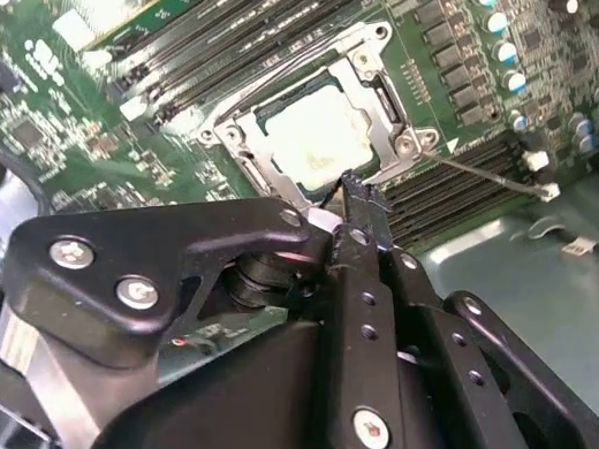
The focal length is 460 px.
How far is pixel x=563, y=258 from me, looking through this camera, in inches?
approximately 8.2 in
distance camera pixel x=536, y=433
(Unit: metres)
approximately 0.091 m
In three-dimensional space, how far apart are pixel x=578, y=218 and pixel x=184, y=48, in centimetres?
approximately 20.3 cm
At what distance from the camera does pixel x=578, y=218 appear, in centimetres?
approximately 22.0 cm
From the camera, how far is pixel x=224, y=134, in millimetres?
approximately 218 mm
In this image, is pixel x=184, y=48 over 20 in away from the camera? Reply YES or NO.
NO
